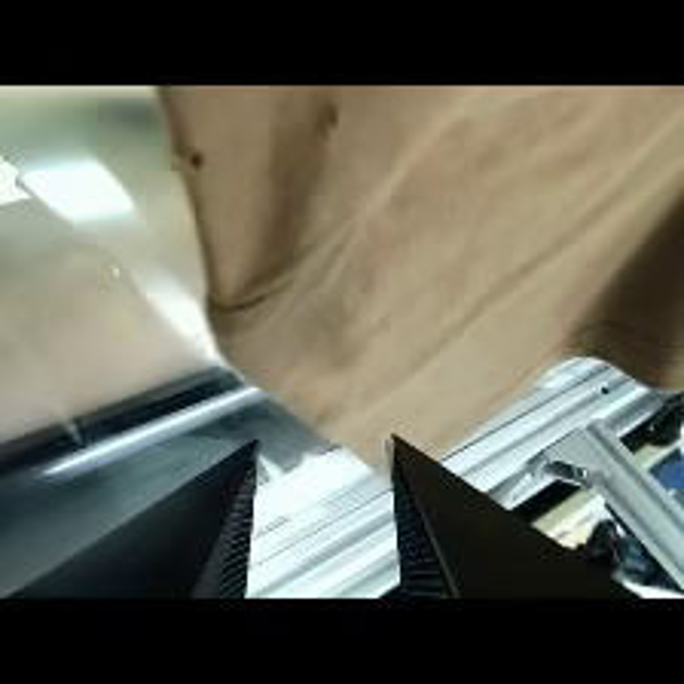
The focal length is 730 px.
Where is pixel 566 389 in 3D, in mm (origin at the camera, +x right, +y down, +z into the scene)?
(132, 19, 392)

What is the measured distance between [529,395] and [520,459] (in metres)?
0.040

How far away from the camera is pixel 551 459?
392 millimetres

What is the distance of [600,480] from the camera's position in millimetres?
401

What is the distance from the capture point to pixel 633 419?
617 mm

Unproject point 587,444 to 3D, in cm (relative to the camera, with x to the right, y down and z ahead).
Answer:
(14.8, 5.0, 40.3)

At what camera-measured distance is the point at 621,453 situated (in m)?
0.405

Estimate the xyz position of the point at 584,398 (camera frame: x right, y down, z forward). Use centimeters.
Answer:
(14.8, 2.5, 40.7)

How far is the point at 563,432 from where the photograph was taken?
0.398m

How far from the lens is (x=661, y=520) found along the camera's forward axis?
0.389m

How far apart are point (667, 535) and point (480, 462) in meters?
0.113

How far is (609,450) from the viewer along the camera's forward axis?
40.4cm

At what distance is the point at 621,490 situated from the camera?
39.9 cm

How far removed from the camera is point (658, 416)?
2.133 feet
